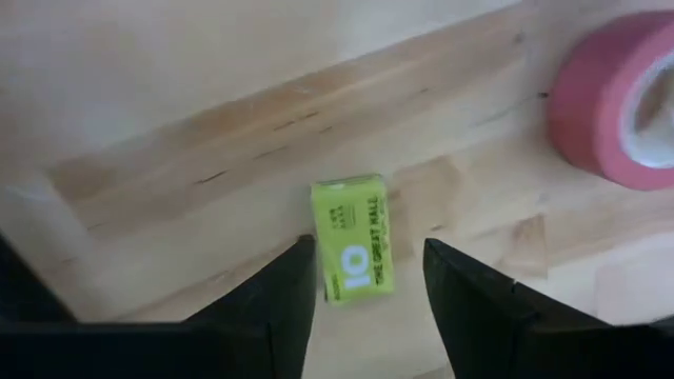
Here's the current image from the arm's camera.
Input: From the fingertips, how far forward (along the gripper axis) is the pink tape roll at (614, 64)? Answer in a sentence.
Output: In the gripper's forward direction, the gap from the tips to the pink tape roll at (614, 64) measures 3.0 cm.
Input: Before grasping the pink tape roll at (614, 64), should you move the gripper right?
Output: Yes
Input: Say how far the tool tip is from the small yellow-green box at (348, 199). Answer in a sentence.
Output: The small yellow-green box at (348, 199) lies roughly 2.9 cm from the fingertips.
